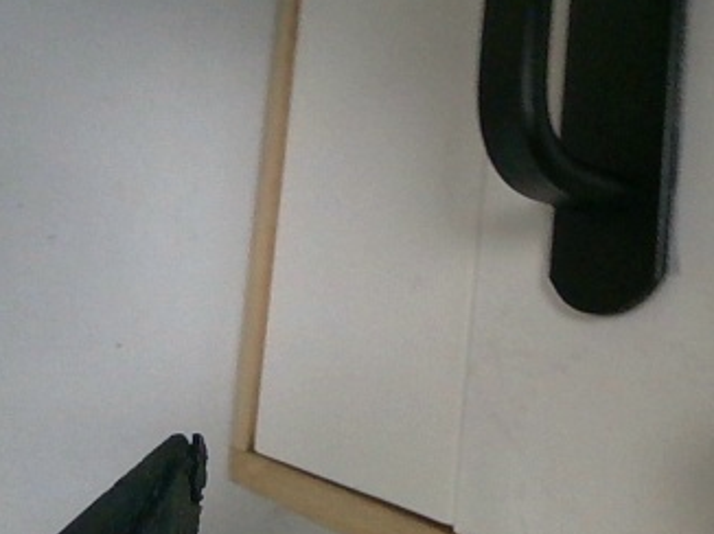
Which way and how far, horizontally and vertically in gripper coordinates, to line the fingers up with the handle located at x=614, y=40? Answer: right: 2.3 centimeters, then up: 2.0 centimeters
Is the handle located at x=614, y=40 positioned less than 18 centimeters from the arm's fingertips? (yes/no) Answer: yes
